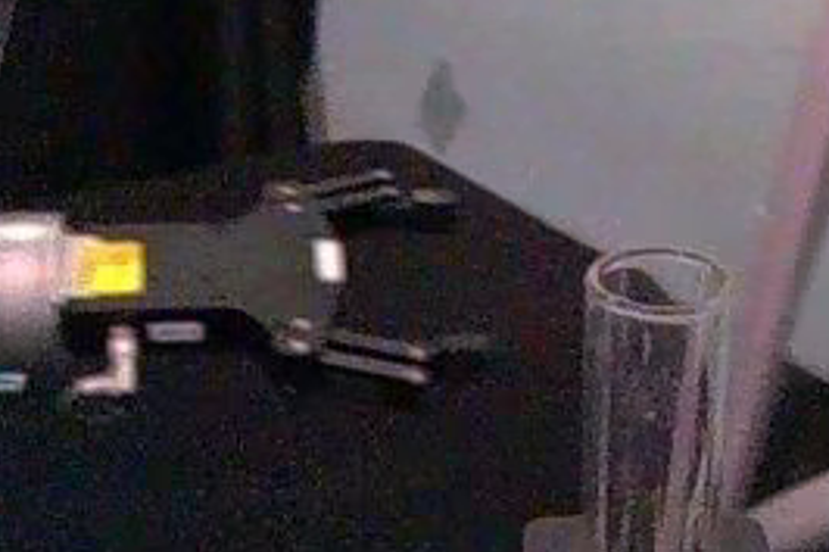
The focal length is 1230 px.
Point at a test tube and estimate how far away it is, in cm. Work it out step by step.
Location: (652, 350)
Endpoints: (592, 524), (714, 529)
Span in pixels = sqrt((714 - 592)^2 + (529 - 524)^2) = 122 px
Real span: about 1.4 cm
Distance = focal length * real span / span in pixels = 1230 * 1.4 / 122 = 14.1 cm
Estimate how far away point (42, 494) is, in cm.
54.3
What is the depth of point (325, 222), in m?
0.481
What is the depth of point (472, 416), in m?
0.616
